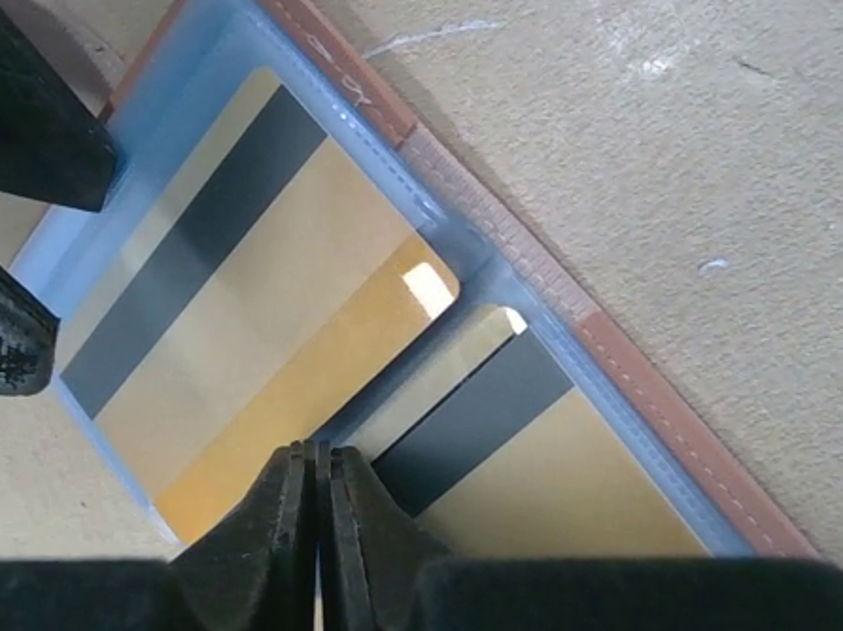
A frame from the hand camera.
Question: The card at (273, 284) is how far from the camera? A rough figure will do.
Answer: 16 cm

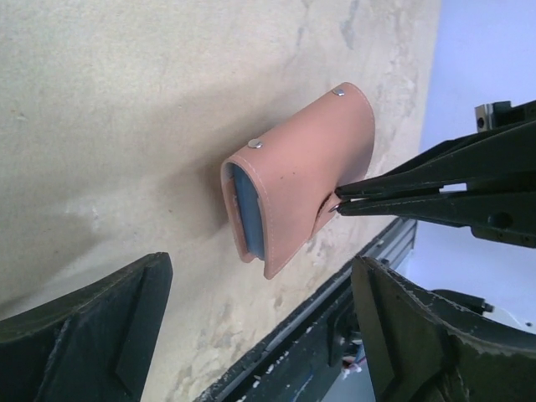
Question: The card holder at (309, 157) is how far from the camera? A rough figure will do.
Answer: 18 cm

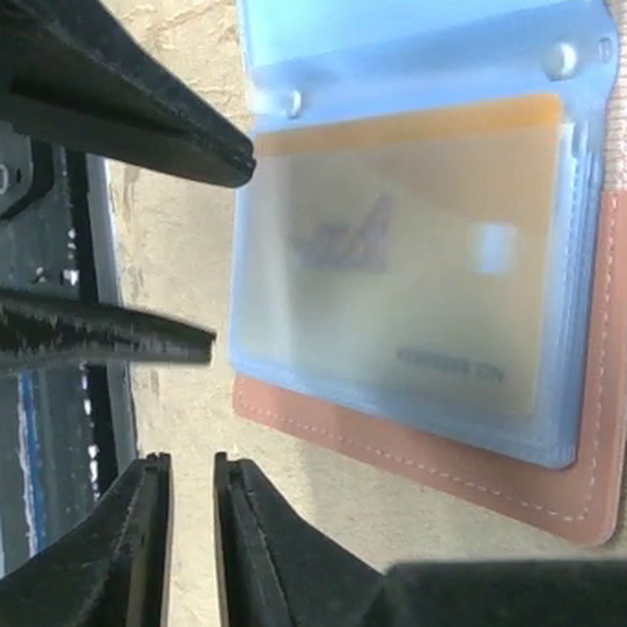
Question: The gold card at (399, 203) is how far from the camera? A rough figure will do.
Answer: 17 cm

